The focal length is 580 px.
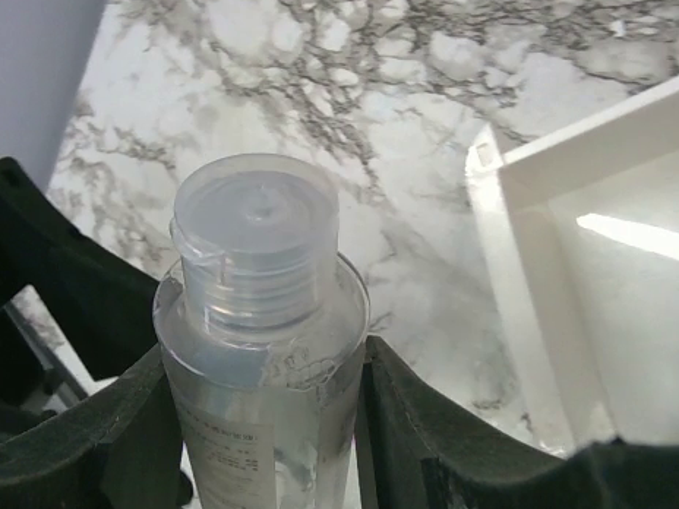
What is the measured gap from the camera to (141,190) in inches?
19.32

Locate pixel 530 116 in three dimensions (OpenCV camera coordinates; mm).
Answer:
(99, -72, 308)

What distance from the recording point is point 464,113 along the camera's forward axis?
1.078 feet

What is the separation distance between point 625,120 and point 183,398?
190mm

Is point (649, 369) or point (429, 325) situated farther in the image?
point (429, 325)

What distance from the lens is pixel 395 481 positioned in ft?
0.30

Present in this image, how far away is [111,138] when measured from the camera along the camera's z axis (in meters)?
0.53

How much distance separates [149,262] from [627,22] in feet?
1.22

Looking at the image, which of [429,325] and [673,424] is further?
[429,325]

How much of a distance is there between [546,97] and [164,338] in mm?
265

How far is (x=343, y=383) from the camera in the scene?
10.3 cm

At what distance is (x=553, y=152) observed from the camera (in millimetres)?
231

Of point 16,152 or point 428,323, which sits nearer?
point 428,323

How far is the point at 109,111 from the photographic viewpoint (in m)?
0.53

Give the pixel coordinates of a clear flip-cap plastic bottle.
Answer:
(262,359)

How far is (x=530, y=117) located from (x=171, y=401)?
0.26 m

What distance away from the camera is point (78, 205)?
54.7cm

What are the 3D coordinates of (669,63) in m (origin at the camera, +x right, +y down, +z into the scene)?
(0.151, -0.088, 0.274)
